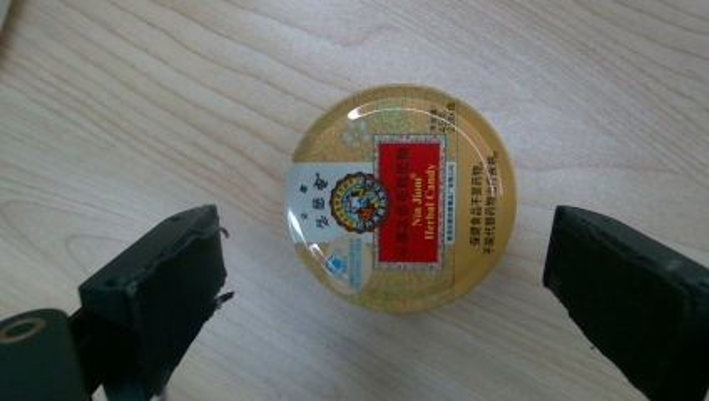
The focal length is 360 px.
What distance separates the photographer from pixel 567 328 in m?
0.133

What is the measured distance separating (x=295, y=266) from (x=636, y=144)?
12.8 centimetres

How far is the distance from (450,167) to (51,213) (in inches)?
5.99

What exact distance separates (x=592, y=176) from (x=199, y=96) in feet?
0.468

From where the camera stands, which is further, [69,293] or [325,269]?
[69,293]

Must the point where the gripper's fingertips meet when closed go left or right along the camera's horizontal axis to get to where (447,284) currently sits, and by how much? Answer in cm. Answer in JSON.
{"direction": "right", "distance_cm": 1.9}

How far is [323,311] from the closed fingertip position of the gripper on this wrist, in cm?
4.9

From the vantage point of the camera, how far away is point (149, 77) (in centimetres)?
13.3

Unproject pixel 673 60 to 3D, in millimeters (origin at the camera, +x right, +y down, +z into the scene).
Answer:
(106, -46, 120)

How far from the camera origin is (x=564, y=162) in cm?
12.6

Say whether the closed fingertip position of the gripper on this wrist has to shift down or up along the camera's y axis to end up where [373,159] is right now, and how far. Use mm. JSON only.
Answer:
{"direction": "up", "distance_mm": 19}

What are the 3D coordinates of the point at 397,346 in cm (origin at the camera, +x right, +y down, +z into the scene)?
(1.6, 5.6, 13.8)

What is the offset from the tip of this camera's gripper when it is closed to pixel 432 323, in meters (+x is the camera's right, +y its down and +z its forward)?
(0.021, 0.040, 0.024)

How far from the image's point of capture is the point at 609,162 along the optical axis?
125 mm

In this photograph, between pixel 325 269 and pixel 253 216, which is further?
pixel 253 216

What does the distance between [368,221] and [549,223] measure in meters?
0.068

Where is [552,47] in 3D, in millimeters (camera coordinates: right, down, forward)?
(67, -52, 122)

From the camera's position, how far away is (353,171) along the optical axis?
0.356 feet

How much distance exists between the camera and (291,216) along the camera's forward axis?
0.365 feet

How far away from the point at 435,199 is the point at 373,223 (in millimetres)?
20

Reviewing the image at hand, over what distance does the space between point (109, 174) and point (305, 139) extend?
85 millimetres

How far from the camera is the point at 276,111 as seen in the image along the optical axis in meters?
0.131

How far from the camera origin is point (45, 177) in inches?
5.51

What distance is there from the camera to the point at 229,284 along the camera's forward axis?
0.458 feet
